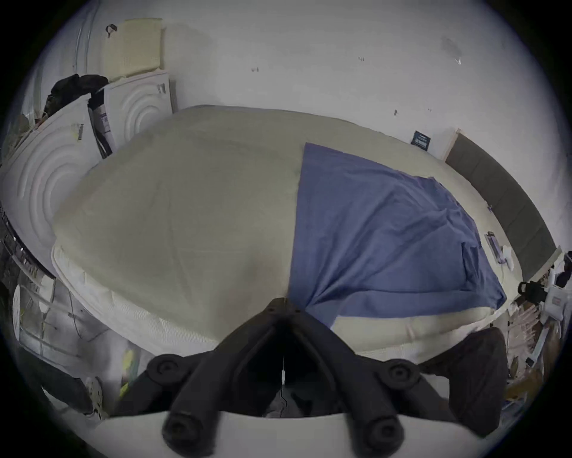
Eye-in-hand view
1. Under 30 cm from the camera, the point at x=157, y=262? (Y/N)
Y
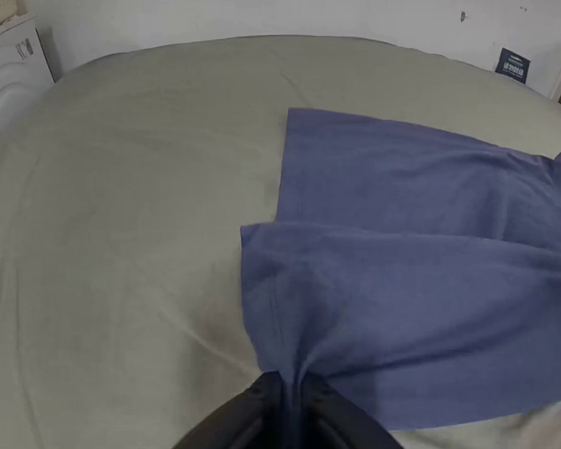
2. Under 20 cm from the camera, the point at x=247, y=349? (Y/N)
Y
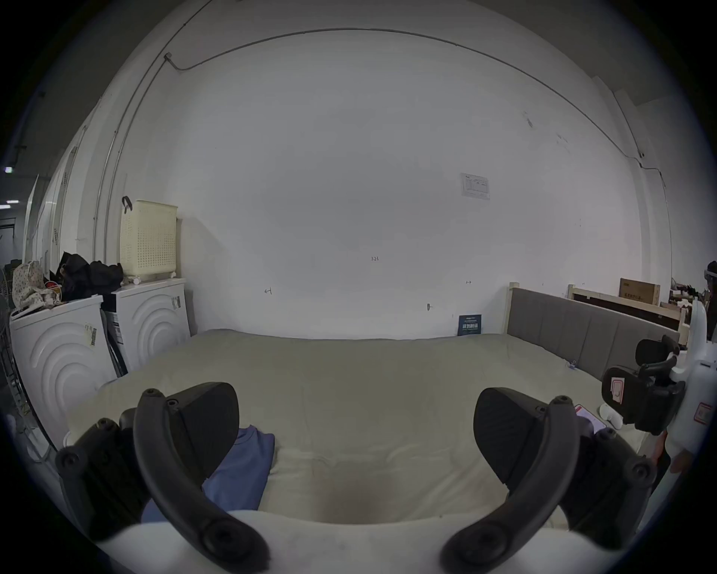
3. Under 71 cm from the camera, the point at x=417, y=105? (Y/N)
N
